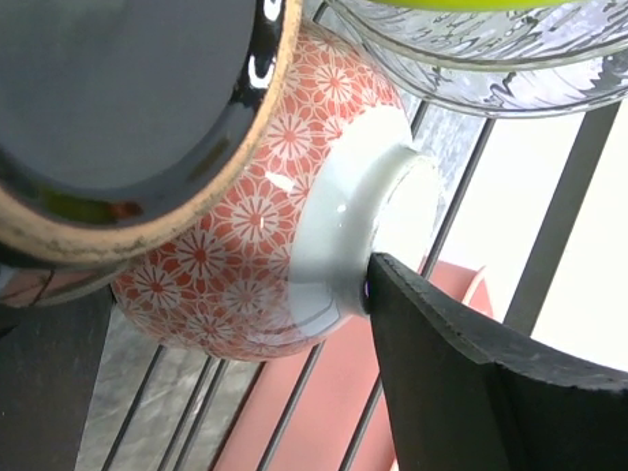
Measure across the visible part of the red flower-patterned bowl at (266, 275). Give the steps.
Actual span: about 8.5 cm
Edge pixels: (207, 353), (396, 94)
Span in the image = sqrt((396 - 207)^2 + (353 - 94)^2) = 321 px
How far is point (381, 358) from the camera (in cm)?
13.0
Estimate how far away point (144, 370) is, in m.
0.210
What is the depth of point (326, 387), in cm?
26.4
